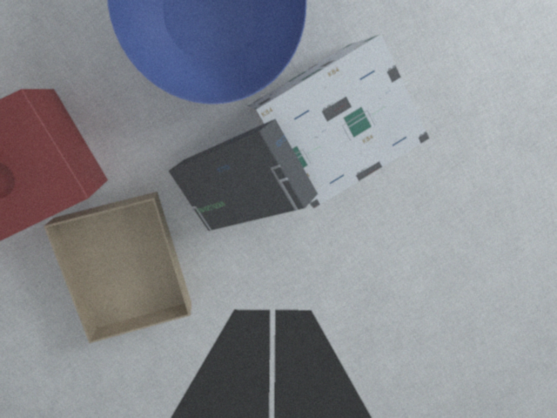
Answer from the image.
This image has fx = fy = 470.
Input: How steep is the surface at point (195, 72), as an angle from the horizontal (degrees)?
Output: 38°
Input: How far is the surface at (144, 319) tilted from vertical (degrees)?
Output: 1°
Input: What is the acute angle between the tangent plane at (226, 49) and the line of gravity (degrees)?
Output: 90°
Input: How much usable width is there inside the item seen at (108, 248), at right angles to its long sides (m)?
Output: 0.09m
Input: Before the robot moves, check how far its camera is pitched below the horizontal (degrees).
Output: 73°
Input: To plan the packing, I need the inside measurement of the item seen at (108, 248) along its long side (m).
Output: 0.11m
